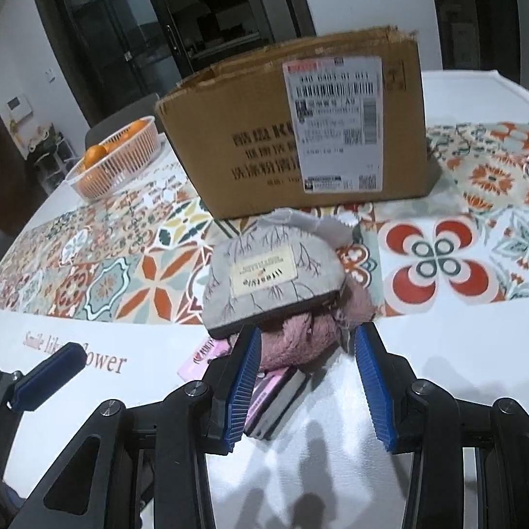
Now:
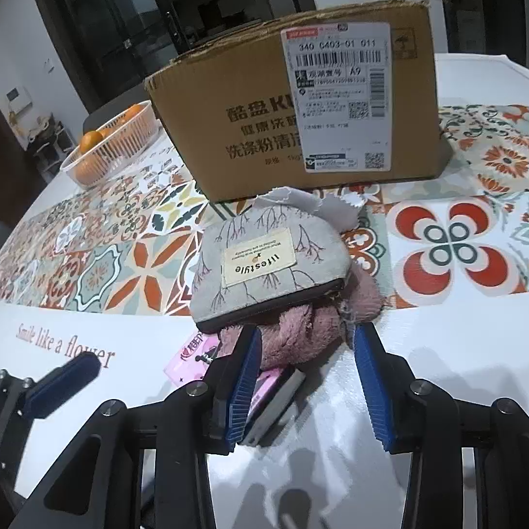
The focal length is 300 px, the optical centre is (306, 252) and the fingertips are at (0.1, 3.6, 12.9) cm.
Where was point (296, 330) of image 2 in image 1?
[298, 334]
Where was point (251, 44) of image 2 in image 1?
[255, 76]
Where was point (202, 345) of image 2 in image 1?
[213, 350]
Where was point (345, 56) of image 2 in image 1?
[341, 88]
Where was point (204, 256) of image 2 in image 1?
[214, 270]
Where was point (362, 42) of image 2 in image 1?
[356, 75]
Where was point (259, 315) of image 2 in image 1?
[264, 323]
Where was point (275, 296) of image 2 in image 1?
[279, 306]
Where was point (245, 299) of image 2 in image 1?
[252, 308]
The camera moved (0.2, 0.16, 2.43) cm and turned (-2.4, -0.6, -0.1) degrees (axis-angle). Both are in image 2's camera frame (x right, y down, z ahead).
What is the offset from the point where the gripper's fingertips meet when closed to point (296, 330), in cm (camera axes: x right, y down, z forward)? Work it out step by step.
Same point in image 1: (298, 334)
Lens distortion: small
With the camera's turn undone = (298, 334) rotated by (2.4, 0.6, 0.1) degrees = (301, 321)
Parallax in y = 321 - 330 = -9 px, too small to triangulate
Depth ≈ 14.5 cm
Right of the camera = (x - centre x) × depth / focal length = (296 - 306) × 14.5 / 300 = -0.5 cm
Down from the camera = (y - centre y) × depth / focal length = (330 - 252) × 14.5 / 300 = 3.8 cm
From the fingertips = (right, down, depth) - fingertips = (-0.5, 3.8, 14.5) - (0.1, 3.6, 12.9) = (-0.6, 0.2, 1.6) cm
Between the fingers? maybe
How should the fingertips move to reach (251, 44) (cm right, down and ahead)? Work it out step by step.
Same point in image 1: (255, 76)
Lens distortion: too large to triangulate
Depth ≈ 17.3 cm
Right of the camera ≈ -4.0 cm
Down from the camera ≈ -14.8 cm
From the fingertips = (right, down, depth) - fingertips = (-4.0, -14.8, 17.3) - (0.1, 3.6, 12.9) = (-4.1, -18.4, 4.4) cm
Between the fingers? no
